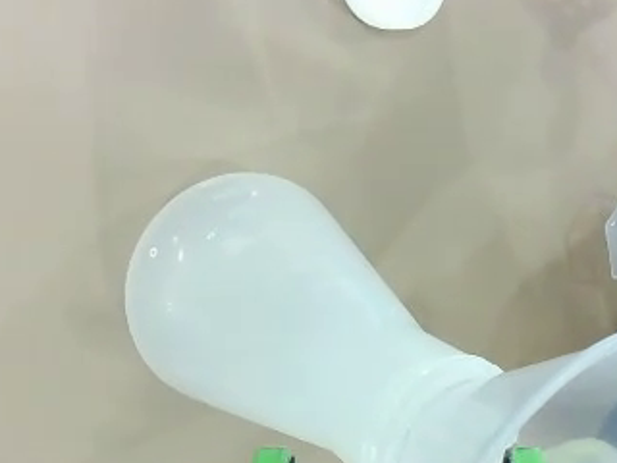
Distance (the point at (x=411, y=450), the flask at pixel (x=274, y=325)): 2.9 inches
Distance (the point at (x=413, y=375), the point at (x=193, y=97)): 6.7 inches
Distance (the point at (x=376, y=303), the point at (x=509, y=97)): 8.0 inches
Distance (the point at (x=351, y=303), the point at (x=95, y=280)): 5.2 inches
